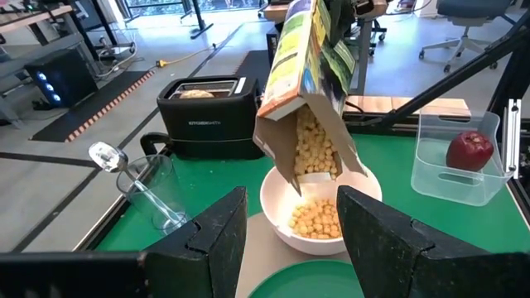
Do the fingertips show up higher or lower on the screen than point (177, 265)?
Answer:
In the photo, the fingertips appear higher than point (177, 265).
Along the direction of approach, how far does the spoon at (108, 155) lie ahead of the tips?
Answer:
Something like 0.292 metres.
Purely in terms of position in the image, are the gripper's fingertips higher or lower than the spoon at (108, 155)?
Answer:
In the image, the gripper's fingertips appear lower than the spoon at (108, 155).
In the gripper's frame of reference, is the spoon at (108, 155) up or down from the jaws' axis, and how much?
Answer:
Go 0.092 metres down.
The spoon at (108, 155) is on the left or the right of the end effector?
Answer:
Hmm, left.
